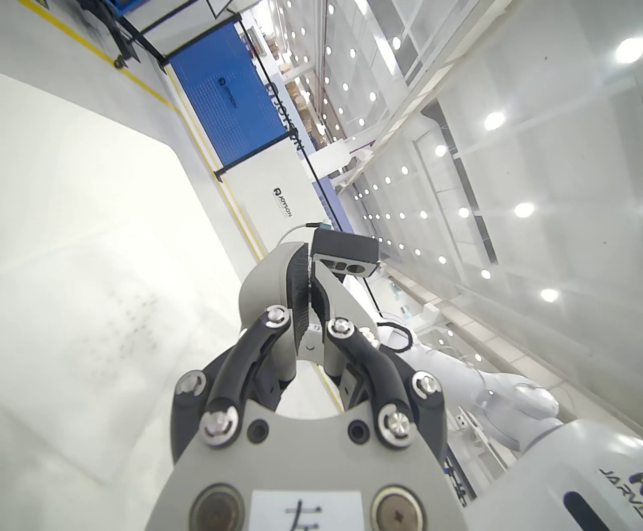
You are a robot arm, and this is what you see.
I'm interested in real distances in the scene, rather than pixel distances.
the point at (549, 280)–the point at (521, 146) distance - 2.22m.
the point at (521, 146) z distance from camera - 3.23m.
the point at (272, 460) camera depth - 0.05m.
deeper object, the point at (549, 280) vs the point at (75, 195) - The point at (549, 280).
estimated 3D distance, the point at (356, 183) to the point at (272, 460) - 8.09m.
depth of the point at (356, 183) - 7.57m.
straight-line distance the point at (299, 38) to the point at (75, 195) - 8.27m.
